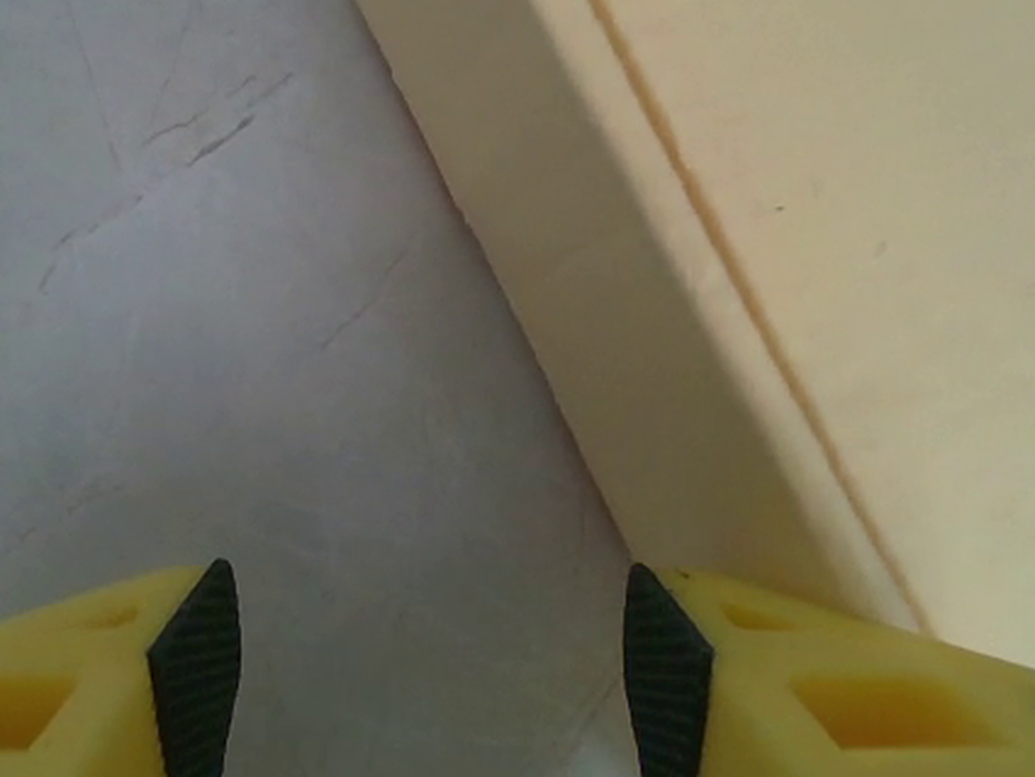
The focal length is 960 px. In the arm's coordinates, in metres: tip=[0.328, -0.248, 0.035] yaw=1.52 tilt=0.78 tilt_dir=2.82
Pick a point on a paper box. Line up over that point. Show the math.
Paper box: at (880, 86)
Spot straight below the gripper: (393, 607)
Offset right in the picture: about 0.037 m
Offset up in the picture: about 0.048 m
Picture right, in the arm's axes = (cos(yaw), sin(yaw)) = (cos(1.52), sin(1.52)) = (0.051, 0.999)
Picture up, in the arm's axes = (-sin(yaw), cos(yaw)) = (-0.999, 0.051)
Move = offset right * picture right + offset up * picture up = 0.037 * (0.051, 0.999) + 0.048 * (-0.999, 0.051) = (-0.046, 0.039) m
Goal = tip + move = (0.328, -0.248) + (-0.046, 0.039) = (0.282, -0.209) m
Length of the move = sqrt((-0.046)^2 + 0.039^2) = 0.060 m
Lined up before moving (within 0.02 m)? 0.060 >= 0.02, so no
